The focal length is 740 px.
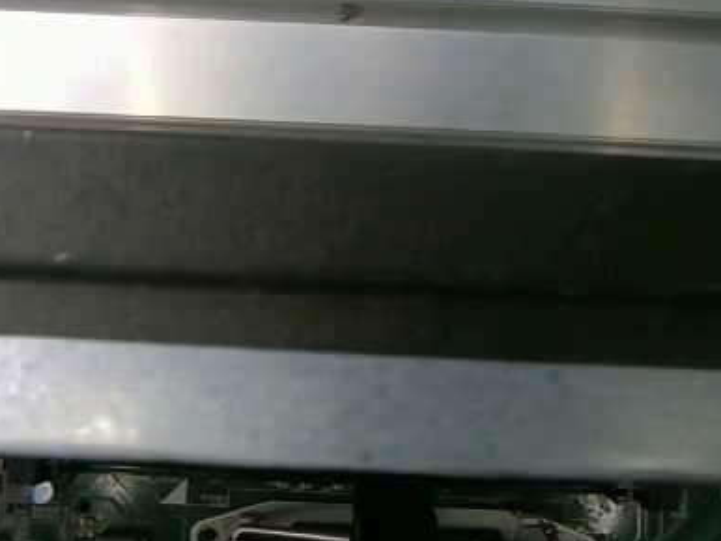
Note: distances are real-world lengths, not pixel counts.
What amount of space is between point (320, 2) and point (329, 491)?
0.141 m

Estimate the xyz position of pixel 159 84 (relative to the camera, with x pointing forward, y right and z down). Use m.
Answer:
(0.215, -0.059, -0.055)

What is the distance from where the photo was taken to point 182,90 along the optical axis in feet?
0.708

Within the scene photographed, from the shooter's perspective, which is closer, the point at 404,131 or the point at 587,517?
the point at 587,517

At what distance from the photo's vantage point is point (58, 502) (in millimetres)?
187

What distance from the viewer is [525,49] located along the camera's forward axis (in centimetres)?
22.1

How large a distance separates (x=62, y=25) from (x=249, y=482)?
14.2 cm

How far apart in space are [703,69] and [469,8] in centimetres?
7.3

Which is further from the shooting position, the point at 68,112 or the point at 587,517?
the point at 68,112

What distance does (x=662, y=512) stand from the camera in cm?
19.4

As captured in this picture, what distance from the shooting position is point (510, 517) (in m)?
0.190

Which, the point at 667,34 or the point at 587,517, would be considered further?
the point at 667,34

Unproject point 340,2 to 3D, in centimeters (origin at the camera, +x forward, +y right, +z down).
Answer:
(22.2, -0.6, -8.2)

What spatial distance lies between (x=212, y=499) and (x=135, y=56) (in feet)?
0.417

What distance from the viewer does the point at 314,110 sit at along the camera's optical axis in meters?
0.218

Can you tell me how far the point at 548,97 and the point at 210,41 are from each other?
0.103 m

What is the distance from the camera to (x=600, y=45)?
0.221m

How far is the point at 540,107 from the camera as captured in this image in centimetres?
22.1

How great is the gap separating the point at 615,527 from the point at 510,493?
2.9 centimetres

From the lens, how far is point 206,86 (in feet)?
0.709

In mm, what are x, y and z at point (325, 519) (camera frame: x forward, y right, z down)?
(189, -9, 62)
